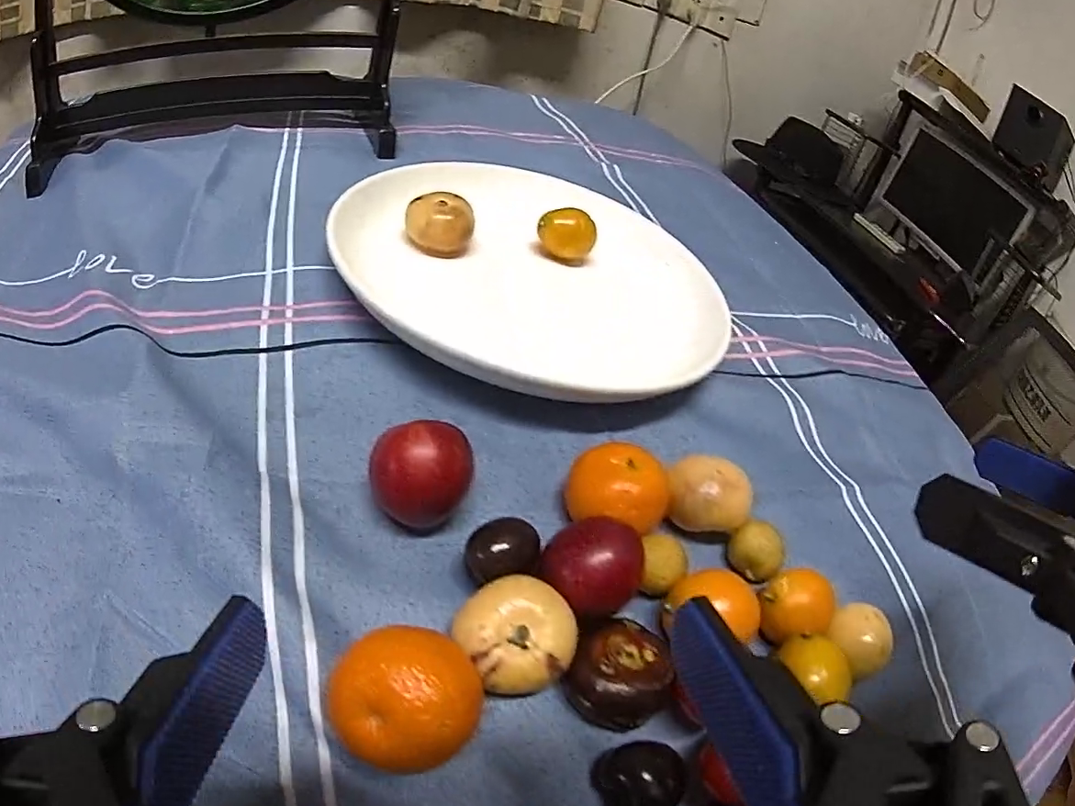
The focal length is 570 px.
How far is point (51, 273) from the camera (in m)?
0.278
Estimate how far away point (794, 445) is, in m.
0.298
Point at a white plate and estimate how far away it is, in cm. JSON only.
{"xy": [559, 341], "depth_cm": 31.4}
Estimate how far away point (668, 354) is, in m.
0.321
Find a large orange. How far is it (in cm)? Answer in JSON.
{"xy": [405, 697], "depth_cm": 14.3}
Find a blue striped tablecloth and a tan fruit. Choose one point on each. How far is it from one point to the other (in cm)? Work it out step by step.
Blue striped tablecloth: pixel (8, 507), depth ≈ 18.3 cm
Tan fruit: pixel (440, 224), depth ≈ 33.0 cm
Difference across the image ≈ 24.4 cm
Depth difference = 33.0 − 18.3 = 14.7 cm
Distance = √(difference across the image² + depth difference²) = √(24.4² + 14.7²) = 28.5 cm
